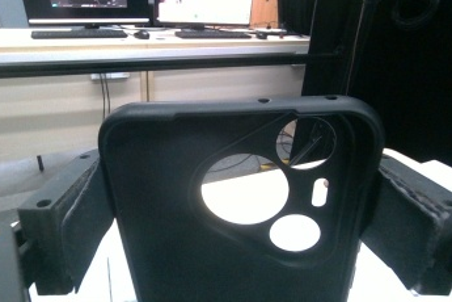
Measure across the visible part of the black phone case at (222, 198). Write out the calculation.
Physical size ≈ 7.7 cm
Edge pixels: (110, 198), (371, 198)
Size in the image = 371 - 110 = 261 px
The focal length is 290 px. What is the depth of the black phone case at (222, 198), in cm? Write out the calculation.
Depth = focal length * physical size / size in the image = 290 * 7.7 / 261 = 8.6 cm
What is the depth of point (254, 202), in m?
0.461
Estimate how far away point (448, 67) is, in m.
1.191
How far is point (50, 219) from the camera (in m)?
0.062
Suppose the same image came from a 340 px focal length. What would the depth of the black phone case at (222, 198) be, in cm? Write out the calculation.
Depth = focal length * physical size / size in the image = 340 * 7.7 / 261 = 10.0 cm
